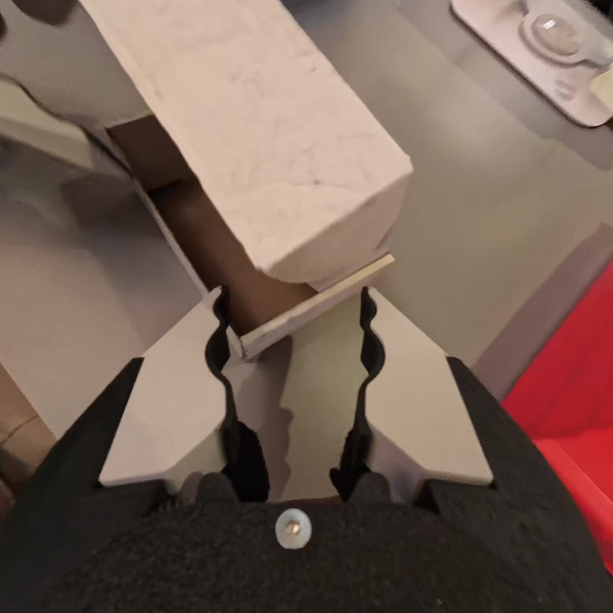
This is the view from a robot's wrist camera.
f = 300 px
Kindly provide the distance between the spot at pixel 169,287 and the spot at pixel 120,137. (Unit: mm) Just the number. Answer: 91
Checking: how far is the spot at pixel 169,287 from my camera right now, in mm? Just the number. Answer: 208
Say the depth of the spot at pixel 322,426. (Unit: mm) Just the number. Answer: 197
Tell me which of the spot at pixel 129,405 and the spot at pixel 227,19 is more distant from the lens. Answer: spot at pixel 227,19
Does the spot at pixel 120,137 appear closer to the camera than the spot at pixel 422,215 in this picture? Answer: yep
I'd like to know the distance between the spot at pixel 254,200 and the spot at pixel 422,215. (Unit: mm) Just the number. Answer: 215
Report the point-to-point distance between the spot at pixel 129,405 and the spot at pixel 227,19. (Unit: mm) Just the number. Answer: 121
